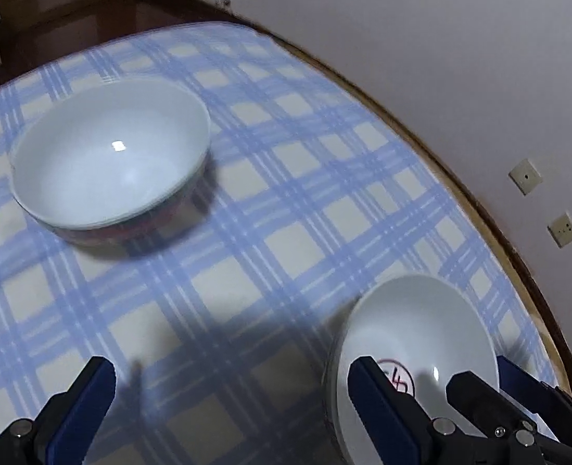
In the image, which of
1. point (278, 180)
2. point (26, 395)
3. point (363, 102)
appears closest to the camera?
point (26, 395)

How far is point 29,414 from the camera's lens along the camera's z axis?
0.10 metres

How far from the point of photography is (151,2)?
137.7 cm

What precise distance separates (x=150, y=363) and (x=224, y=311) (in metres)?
0.05

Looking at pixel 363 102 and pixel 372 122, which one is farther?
pixel 363 102

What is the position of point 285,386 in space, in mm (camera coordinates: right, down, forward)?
(2, 79, 152)

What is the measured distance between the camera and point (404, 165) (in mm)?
287

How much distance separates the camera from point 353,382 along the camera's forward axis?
0.10 meters

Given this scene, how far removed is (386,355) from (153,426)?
0.13 m

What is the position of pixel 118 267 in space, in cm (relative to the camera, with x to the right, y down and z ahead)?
(-9.1, 1.8, 15.7)

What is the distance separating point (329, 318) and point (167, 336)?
9.0 centimetres

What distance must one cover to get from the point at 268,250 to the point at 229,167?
0.213ft

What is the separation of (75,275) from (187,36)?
0.30 meters

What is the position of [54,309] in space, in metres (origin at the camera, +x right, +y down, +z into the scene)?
(-0.122, 0.039, 0.135)

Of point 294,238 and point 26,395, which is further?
point 294,238

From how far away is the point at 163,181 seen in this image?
0.622 ft

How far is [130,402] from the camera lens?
0.411 ft

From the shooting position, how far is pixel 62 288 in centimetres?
14.2

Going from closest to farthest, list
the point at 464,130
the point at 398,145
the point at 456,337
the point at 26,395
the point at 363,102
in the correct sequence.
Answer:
1. the point at 26,395
2. the point at 456,337
3. the point at 398,145
4. the point at 363,102
5. the point at 464,130

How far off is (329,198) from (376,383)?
151 mm

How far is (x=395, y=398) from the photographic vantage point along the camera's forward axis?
3.25 inches

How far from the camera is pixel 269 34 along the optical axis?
44.99 inches

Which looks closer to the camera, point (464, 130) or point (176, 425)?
point (176, 425)
